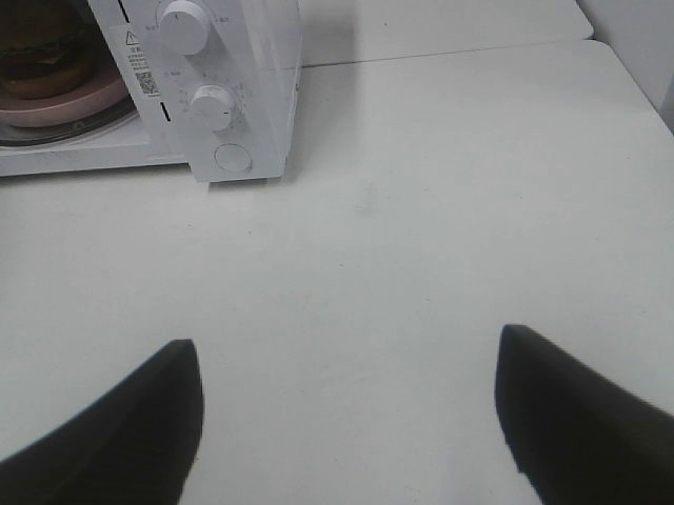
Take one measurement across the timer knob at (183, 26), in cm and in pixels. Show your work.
True span ≈ 3.8 cm
Endpoints: (160, 19), (209, 34)
Span in pixels = √((209 − 160)² + (34 − 19)²) = 51 px
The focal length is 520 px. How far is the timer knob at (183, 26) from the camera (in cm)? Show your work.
Distance from the camera = focal length × true span ÷ span in pixels = 520 × 3.8 ÷ 51 = 38.7 cm
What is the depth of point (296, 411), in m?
0.379
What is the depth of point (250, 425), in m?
0.376
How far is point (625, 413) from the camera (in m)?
0.091
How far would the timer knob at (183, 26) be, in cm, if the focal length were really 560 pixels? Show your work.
Distance from the camera = focal length × true span ÷ span in pixels = 560 × 3.8 ÷ 51 = 41.7 cm
